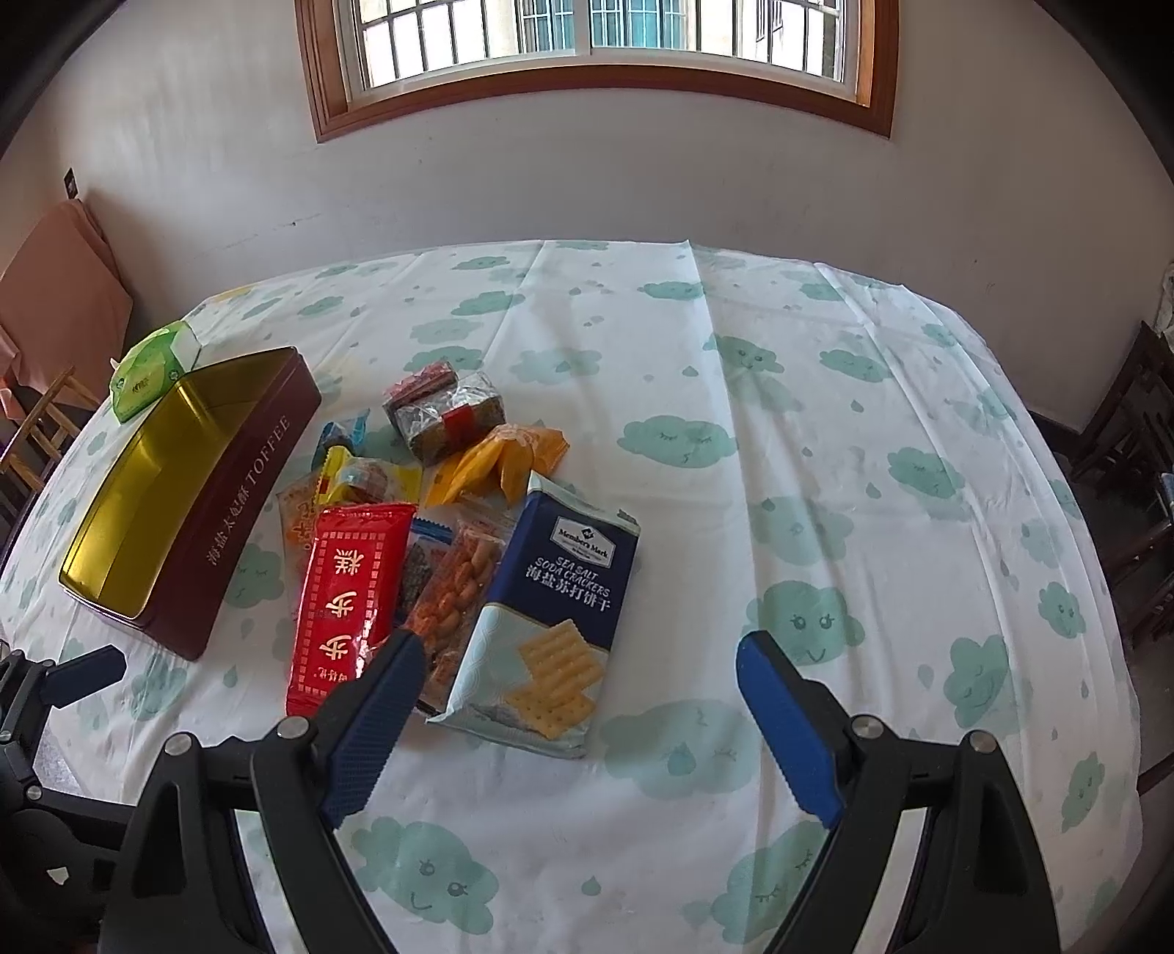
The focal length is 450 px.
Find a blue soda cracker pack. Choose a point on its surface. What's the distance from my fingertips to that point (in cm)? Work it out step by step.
Where the fingertips would meet: pixel (581, 631), depth ≈ 12.9 cm
Blue soda cracker pack: pixel (532, 671), depth ≈ 16.2 cm
Ahead = object depth - fingertip depth = 16.2 - 12.9 = 3.3 cm
Right of the fingertips ≈ -1.8 cm
Down from the fingertips ≈ 2.5 cm
Straight-line distance = √(ahead² + right² + down²) = √(3.3² + (-1.8)² + 2.5²) = 4.5 cm
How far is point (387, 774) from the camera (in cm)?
15.7
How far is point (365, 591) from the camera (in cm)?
18.0
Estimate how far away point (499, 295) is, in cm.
39.7
